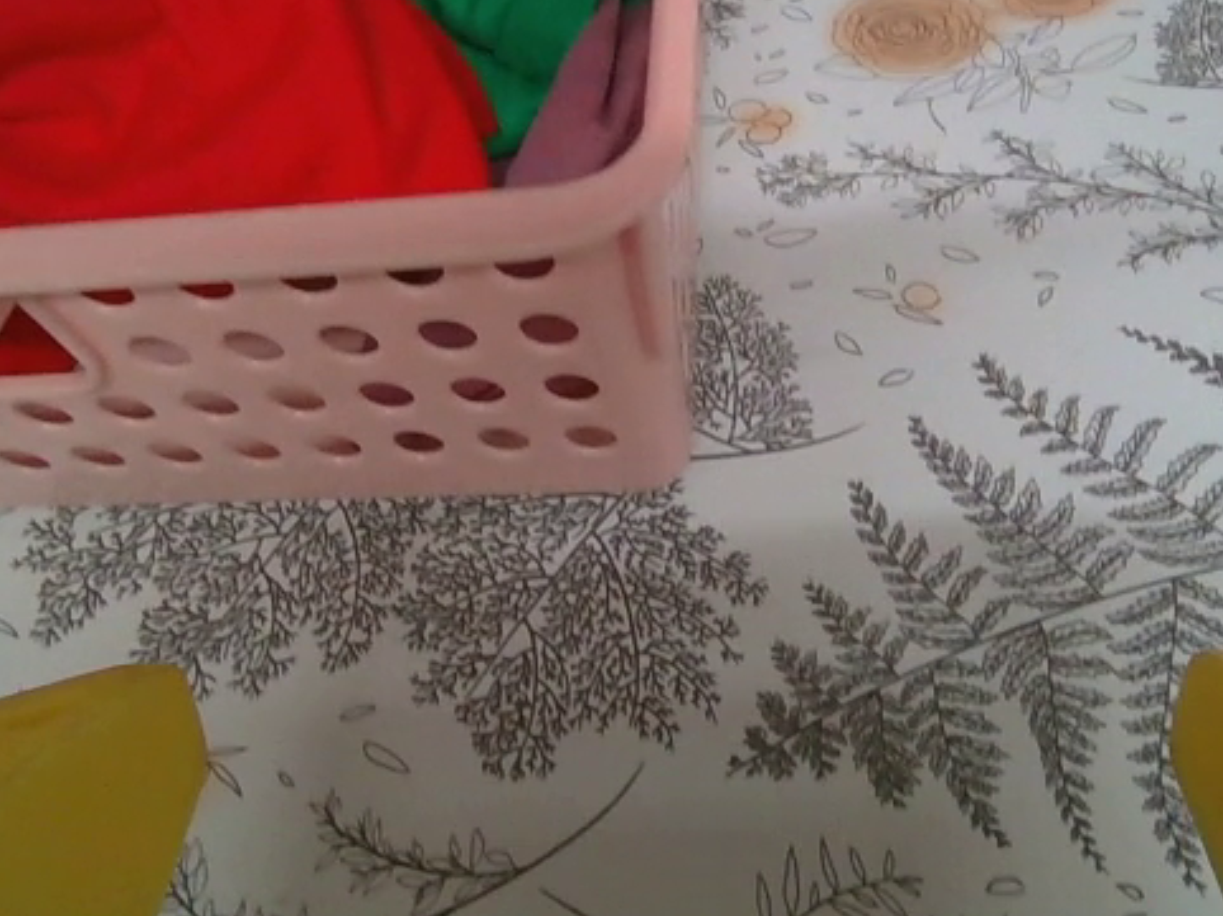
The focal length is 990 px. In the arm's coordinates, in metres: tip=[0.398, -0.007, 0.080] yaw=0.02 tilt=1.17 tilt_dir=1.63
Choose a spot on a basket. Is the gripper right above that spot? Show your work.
Basket: at (488, 341)
Spot straight below the gripper: (738, 871)
Gap right in the picture ≈ -0.028 m
Gap up in the picture ≈ 0.056 m
Picture right, in the arm's axes = (cos(yaw), sin(yaw)) = (cos(0.02), sin(0.02)) = (1.000, 0.020)
Picture up, in the arm's axes = (-sin(yaw), cos(yaw)) = (-0.020, 1.000)
Move = gap right × picture right + gap up × picture up = -0.028 × (1.000, 0.020) + 0.056 × (-0.020, 1.000) = (-0.029, 0.055) m
New position = tip + move = (0.398, -0.007) + (-0.029, 0.055) = (0.369, 0.048) m
Length of the move = √((-0.029)² + 0.055²) = 0.062 m
Lined up (within 0.02 m)? 0.062 ≥ 0.02, so no
